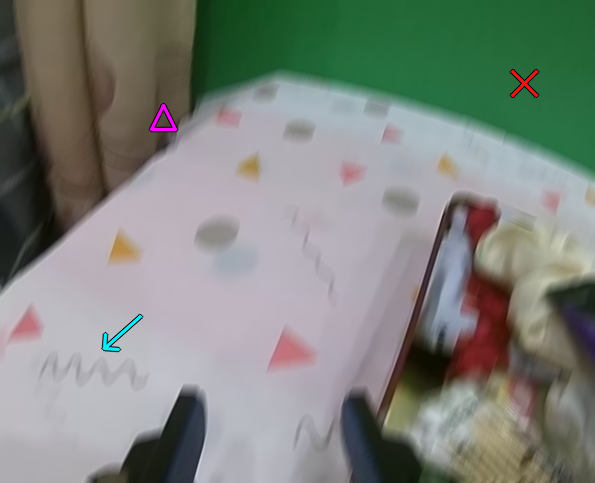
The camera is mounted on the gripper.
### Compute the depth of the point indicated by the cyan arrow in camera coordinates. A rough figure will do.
About 9 inches from the camera.

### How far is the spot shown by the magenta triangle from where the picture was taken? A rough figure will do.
About 21 inches.

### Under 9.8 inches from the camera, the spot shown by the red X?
no

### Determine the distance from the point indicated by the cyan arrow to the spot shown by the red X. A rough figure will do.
The distance is about 20 inches.

